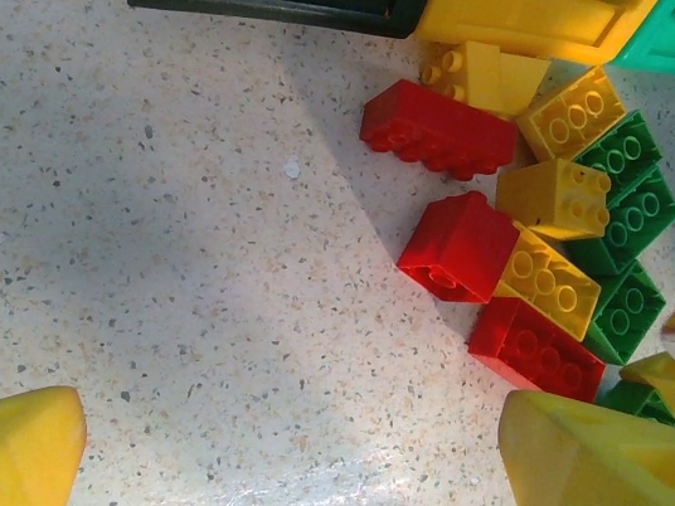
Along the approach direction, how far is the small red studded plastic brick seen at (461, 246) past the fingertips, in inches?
about 4.7 inches
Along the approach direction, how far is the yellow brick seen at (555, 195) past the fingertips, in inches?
about 5.6 inches
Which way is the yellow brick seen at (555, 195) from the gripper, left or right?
right
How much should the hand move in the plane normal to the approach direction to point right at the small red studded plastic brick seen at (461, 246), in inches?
right 2.9 inches, then down 1.0 inches
